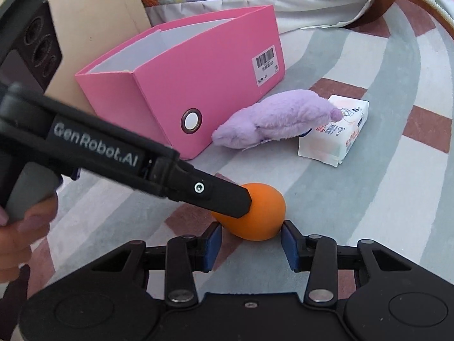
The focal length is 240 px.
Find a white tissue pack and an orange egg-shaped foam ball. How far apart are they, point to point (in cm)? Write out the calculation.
White tissue pack: pixel (335, 134), depth ≈ 19.2 cm
Orange egg-shaped foam ball: pixel (255, 210), depth ≈ 13.3 cm
Offset across the image ≈ 8.8 cm
Depth offset = 19.2 - 13.3 = 5.9 cm
Straight-line distance = √(offset across the image² + depth offset²) = √(8.8² + 5.9²) = 10.6 cm
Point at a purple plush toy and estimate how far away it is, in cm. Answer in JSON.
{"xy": [274, 121], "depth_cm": 18.5}
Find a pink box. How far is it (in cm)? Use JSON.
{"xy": [163, 80], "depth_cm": 18.0}
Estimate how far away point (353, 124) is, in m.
0.197
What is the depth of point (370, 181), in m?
0.179
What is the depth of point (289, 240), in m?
0.117
